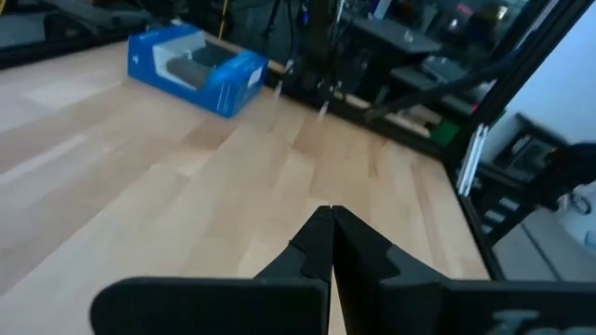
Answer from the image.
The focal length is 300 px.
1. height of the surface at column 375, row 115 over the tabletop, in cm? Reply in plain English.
Relative to the tabletop, the height of the surface at column 375, row 115 is 3.7 centimetres.
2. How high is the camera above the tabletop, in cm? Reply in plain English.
The lens's height over the tabletop is 25.1 centimetres.
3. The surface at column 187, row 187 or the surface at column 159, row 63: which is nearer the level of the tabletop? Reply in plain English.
The one that's lower is the surface at column 187, row 187.
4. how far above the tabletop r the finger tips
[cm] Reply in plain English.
To bring its tips level with the tabletop, the hand must descend 18.0 centimetres.
